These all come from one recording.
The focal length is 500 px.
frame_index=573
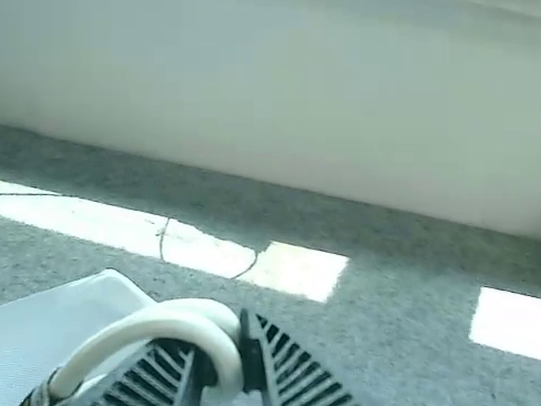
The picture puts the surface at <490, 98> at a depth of 502mm.
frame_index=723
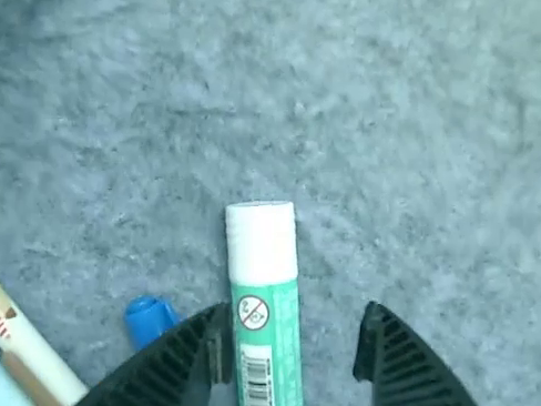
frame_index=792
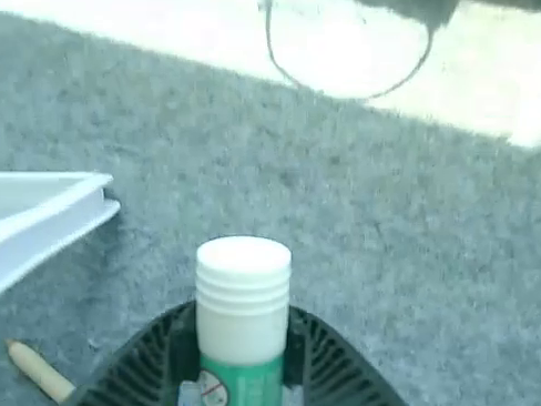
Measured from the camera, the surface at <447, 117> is 280mm away.
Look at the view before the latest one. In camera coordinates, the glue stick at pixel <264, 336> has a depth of 138mm.
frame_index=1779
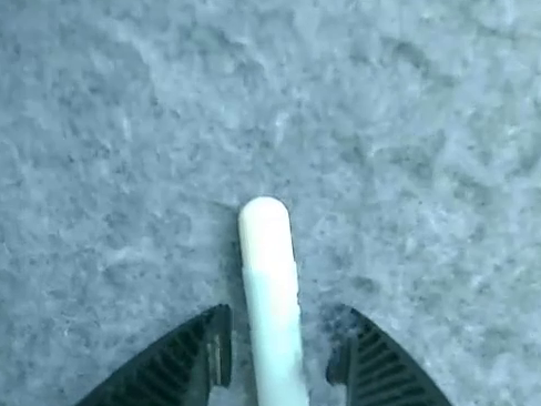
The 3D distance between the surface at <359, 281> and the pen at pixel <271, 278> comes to 22mm.
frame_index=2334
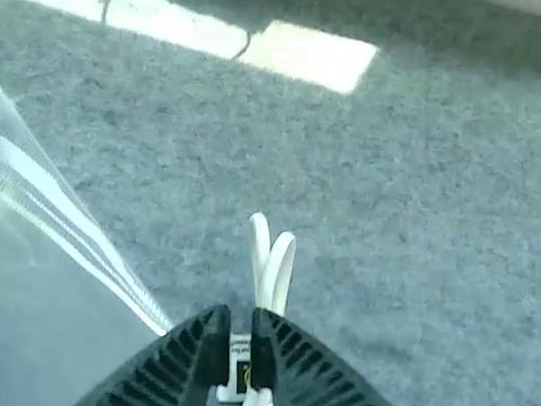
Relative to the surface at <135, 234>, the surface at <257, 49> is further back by 98mm.
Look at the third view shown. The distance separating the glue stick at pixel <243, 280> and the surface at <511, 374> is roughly 190mm.
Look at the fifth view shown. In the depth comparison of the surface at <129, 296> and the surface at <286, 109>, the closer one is the surface at <129, 296>.
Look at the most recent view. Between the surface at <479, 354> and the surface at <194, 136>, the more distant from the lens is the surface at <194, 136>.
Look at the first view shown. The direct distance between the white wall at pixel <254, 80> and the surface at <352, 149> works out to 133mm.
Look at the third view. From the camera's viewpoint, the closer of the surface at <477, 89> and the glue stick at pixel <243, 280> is the glue stick at pixel <243, 280>.
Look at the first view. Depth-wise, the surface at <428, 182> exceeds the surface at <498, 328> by 105mm.
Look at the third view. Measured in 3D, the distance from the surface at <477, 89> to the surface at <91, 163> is 222mm.
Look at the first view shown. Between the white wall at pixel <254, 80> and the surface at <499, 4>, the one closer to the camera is the surface at <499, 4>.
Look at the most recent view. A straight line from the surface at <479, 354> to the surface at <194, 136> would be 184mm long.
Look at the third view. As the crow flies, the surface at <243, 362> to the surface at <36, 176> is 223mm.
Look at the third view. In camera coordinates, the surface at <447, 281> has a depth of 255mm.
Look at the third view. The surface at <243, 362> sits 112mm from the camera.
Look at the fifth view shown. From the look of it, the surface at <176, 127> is 282mm from the camera.
